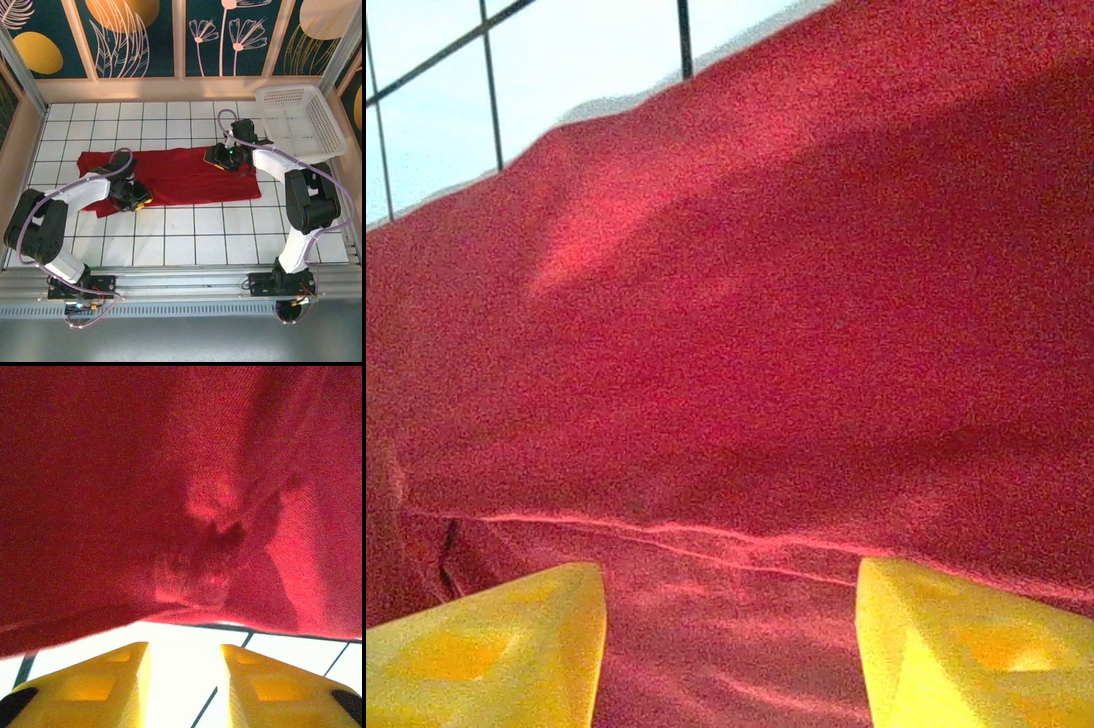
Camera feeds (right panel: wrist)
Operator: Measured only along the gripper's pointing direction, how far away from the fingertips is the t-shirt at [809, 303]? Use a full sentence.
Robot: Only counting the approach direction, the t-shirt at [809, 303] is forward of the fingertip plane by 3 inches.
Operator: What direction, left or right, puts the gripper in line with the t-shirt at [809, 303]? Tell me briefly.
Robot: The t-shirt at [809, 303] lies to the gripper's right.
